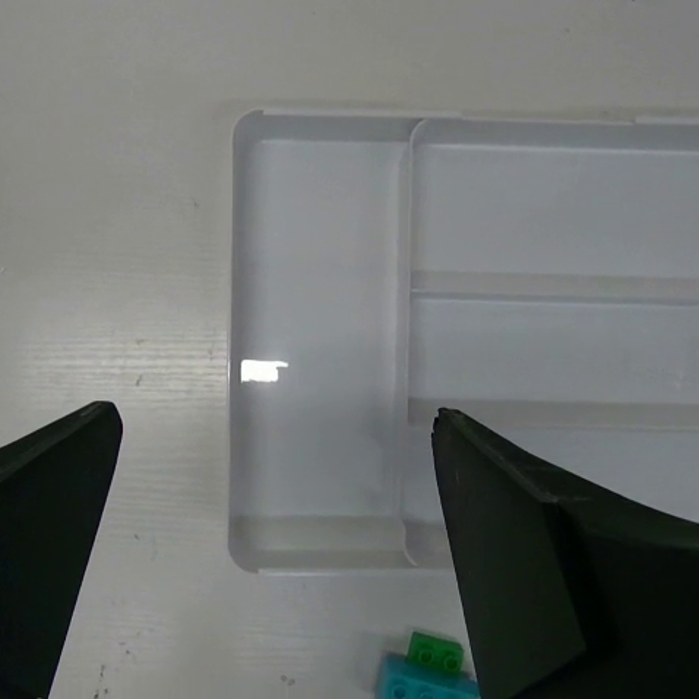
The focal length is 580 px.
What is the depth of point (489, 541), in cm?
10.5
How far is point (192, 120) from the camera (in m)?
0.37
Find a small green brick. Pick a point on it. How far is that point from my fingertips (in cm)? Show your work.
Where the fingertips would meet: at (270, 417), depth ~ 14.9 cm
Small green brick: at (429, 651), depth ~ 34.9 cm
Forward = object depth - fingertip depth = 34.9 - 14.9 = 20.0 cm
Right of the fingertips ~ 8.9 cm
Down from the fingertips ~ 16.6 cm
Distance = sqrt(forward**2 + right**2 + down**2) = sqrt(20.0**2 + 8.9**2 + 16.6**2) = 27.5 cm
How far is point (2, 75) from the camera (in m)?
0.38
